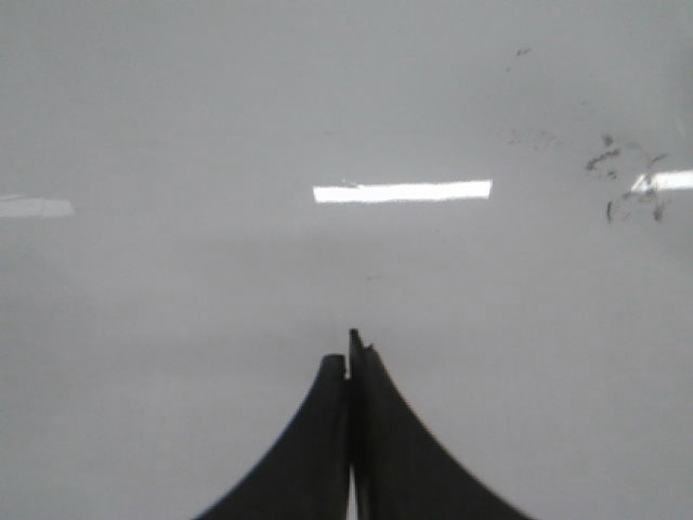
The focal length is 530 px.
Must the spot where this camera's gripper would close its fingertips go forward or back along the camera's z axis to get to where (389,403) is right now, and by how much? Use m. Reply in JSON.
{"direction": "back", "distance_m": 0.027}

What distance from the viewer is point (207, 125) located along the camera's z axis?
0.355 m

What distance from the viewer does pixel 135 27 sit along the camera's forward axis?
0.354 meters

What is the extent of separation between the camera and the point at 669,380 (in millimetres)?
354

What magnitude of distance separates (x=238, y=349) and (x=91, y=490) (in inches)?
5.73

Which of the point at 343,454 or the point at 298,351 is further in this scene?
the point at 298,351

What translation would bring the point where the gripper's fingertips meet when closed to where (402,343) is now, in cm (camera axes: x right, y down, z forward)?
(3.7, 3.3, 24.1)

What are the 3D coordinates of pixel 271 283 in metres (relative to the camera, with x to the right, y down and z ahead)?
(-0.048, 0.024, 0.358)

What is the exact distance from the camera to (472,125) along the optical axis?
0.351 metres

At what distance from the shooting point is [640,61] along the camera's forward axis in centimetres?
34.8

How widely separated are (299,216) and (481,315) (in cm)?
13.8

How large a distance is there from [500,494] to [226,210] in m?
0.265

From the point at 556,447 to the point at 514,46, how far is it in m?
0.266

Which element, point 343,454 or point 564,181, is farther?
point 564,181

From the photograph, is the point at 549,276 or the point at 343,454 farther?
the point at 549,276

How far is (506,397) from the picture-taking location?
35.8 centimetres

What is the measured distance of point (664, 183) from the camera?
0.350 meters

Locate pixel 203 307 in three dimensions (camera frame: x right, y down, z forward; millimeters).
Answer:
(-94, 40, 360)

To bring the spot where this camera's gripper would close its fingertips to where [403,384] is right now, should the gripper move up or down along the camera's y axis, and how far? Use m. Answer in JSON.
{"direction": "down", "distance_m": 0.060}

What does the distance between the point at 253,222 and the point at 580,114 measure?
0.225 metres

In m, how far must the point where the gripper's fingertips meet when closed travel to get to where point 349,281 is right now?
0.240

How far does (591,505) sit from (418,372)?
14.6 centimetres

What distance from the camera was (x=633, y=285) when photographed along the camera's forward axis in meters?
0.353

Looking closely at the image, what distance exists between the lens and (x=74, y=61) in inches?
14.02

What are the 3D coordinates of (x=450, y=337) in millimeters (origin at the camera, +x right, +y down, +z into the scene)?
(72, 60, 357)
